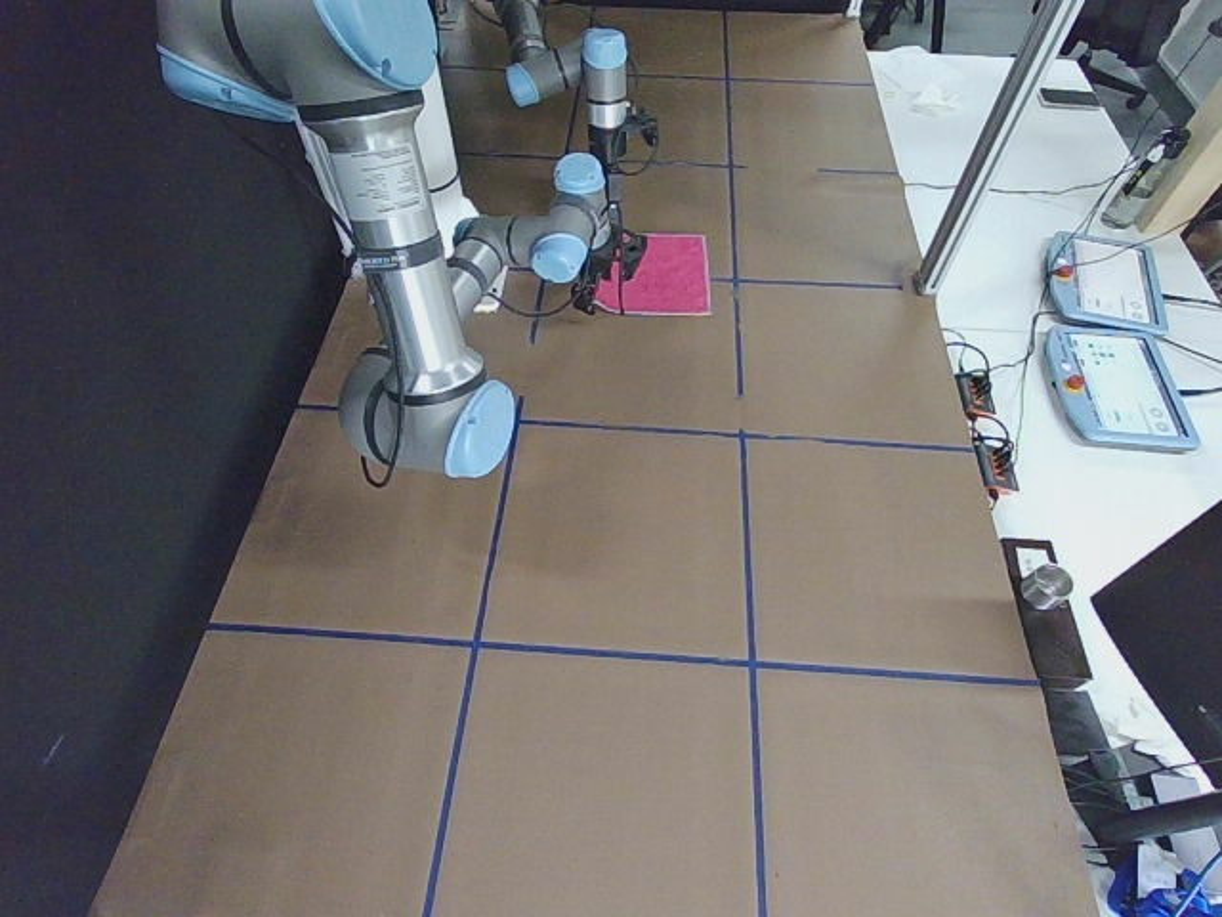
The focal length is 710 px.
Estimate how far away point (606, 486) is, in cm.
118.3
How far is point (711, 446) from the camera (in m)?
1.230
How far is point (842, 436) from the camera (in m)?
1.239
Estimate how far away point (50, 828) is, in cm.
88.4
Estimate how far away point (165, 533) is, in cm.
106.5
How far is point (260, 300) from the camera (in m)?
1.283
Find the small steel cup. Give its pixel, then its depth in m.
(1047, 587), 1.097 m
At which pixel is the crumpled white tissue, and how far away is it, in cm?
(934, 106), 203.8 cm
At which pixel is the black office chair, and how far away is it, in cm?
(1135, 35), 297.6 cm
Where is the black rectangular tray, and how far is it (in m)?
(1058, 652), 1.058 m
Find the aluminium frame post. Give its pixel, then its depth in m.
(1045, 46), 1.025 m
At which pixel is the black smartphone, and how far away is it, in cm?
(1056, 96), 205.2 cm
